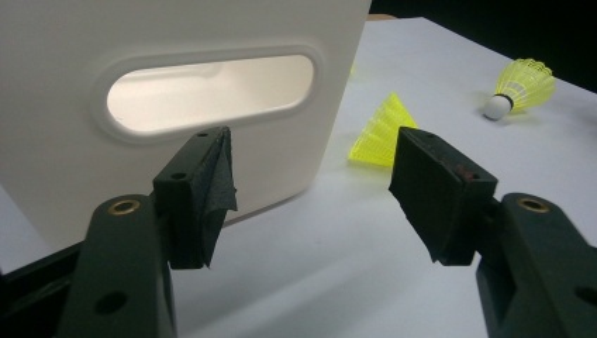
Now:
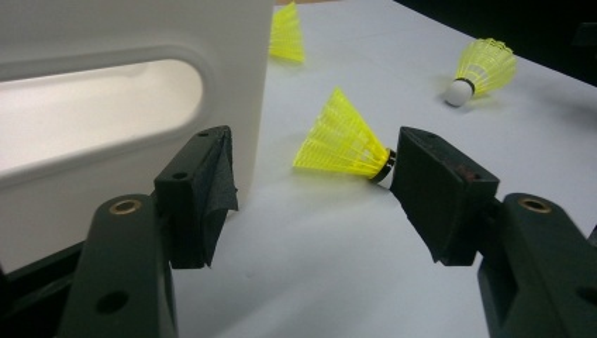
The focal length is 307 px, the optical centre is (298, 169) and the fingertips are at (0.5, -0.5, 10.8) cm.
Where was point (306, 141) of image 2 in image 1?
[359, 139]
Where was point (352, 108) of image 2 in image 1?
[405, 111]
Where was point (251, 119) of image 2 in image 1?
[334, 108]
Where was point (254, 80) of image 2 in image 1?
[343, 77]
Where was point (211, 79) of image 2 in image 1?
[321, 73]
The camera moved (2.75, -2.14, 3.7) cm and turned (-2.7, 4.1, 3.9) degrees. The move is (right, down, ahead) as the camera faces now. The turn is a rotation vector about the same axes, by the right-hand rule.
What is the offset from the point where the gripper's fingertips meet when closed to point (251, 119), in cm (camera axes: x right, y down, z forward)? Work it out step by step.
Same point in image 1: (334, 108)
Lens distortion: small
Corrected for the turn = (334, 108) rotated by (2.7, -4.1, -3.9) degrees = (307, 92)
Shift in x = 307 − 251 = 56 px
Pixels from centre = 307 − 298 = 9 px
Depth = (focal length × move right − pixels from centre × move ahead) / shift = (307 × 2.75 − 9 × 3.7) / 56 = (844.25 − 33.3) / 56 = 810.95 / 56 = 14.5 cm
Right of the camera = (x − centre x) × depth / focal length = (251 − 298) × 14.5 / 307 = -2.2 cm
Down from the camera = (y − centre y) × depth / focal length = (119 − 169) × 14.5 / 307 = -2.4 cm
Offset = (right, down, depth) − fingertips = (-2.2, -2.4, 14.5) − (0.5, -0.5, 10.8) = (-2.7, -1.9, 3.7) cm
Between the fingers? no
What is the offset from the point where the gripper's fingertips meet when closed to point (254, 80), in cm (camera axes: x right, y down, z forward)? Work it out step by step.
Same point in image 1: (343, 77)
Lens distortion: small
Corrected for the turn = (343, 77) rotated by (2.7, -4.1, -3.9) degrees = (314, 60)
Shift in x = 314 − 254 = 60 px
Pixels from centre = 314 − 298 = 16 px
Depth = (focal length × move right − pixels from centre × move ahead) / shift = (307 × 2.75 − 16 × 3.7) / 60 = (844.25 − 59.2) / 60 = 785.05 / 60 = 13.1 cm
Right of the camera = (x − centre x) × depth / focal length = (254 − 298) × 13.1 / 307 = -1.9 cm
Down from the camera = (y − centre y) × depth / focal length = (80 − 169) × 13.1 / 307 = -3.8 cm
Offset = (right, down, depth) − fingertips = (-1.9, -3.8, 13.1) − (0.5, -0.5, 10.8) = (-2.4, -3.3, 2.3) cm
Between the fingers? no
